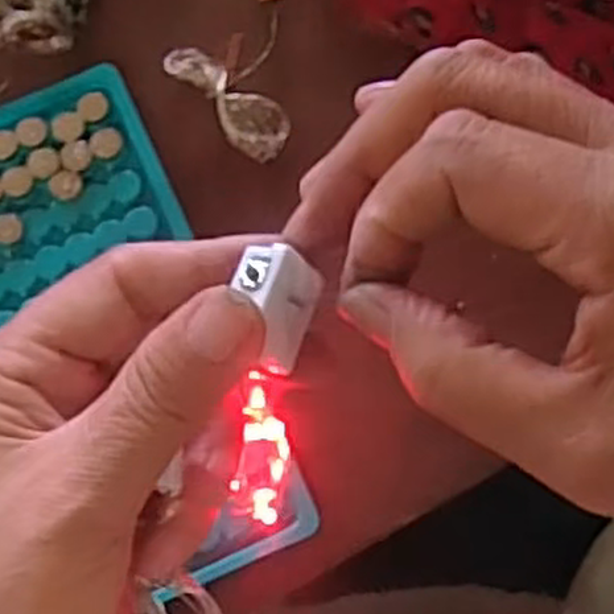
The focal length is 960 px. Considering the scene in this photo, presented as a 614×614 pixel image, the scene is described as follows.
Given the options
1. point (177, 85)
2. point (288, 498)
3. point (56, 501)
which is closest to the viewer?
point (56, 501)

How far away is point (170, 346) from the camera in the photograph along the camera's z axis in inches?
8.52

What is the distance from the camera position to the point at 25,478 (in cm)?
21.6

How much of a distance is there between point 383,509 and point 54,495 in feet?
0.49

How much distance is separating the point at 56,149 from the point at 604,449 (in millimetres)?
226

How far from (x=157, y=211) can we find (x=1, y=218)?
0.182ft

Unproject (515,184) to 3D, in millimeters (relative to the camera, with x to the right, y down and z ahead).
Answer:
(42, -25, 192)

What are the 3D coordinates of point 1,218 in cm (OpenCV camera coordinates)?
(-10.9, -3.2, 34.0)

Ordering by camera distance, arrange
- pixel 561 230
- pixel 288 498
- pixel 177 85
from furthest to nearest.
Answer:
pixel 177 85 > pixel 288 498 > pixel 561 230

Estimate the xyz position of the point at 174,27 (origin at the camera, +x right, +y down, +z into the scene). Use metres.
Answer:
(-0.051, -0.109, 0.369)

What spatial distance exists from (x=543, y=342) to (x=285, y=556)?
0.15m

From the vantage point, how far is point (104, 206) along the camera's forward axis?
13.68 inches

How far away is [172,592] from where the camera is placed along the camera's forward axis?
260 mm

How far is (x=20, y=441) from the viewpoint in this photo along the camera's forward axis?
0.22 m

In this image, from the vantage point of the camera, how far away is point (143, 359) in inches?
8.61

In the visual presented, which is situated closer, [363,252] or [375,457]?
[363,252]

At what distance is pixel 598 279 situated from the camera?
0.19 metres

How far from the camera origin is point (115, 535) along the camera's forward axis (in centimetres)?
21.9

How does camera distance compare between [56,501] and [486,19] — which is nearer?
[56,501]

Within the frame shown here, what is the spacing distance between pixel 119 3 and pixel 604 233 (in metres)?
0.25

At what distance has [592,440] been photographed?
0.20m

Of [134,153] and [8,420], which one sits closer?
[8,420]
